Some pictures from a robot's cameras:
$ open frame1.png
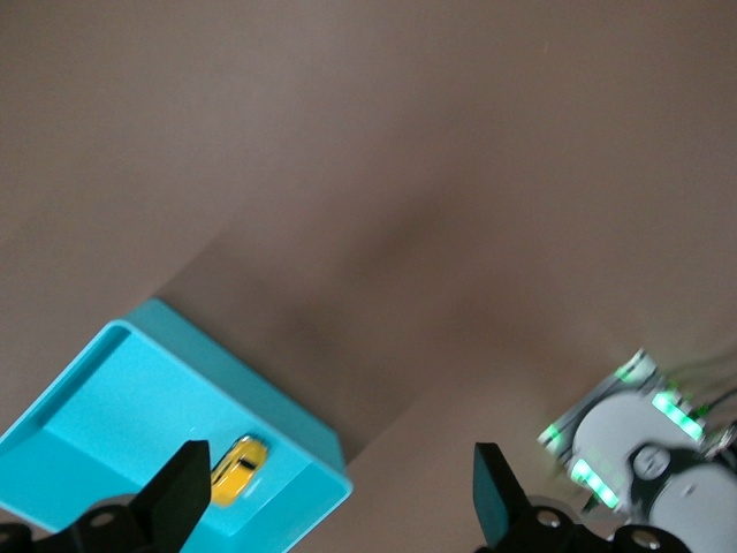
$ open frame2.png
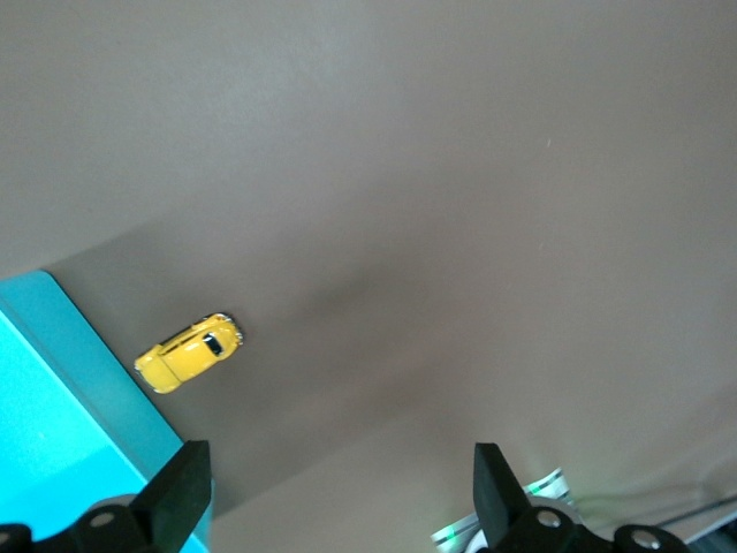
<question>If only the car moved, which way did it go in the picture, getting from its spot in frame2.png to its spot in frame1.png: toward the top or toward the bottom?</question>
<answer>toward the bottom</answer>
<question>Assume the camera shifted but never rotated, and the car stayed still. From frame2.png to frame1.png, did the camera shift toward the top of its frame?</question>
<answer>yes</answer>
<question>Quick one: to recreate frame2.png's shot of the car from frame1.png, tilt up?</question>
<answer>no</answer>
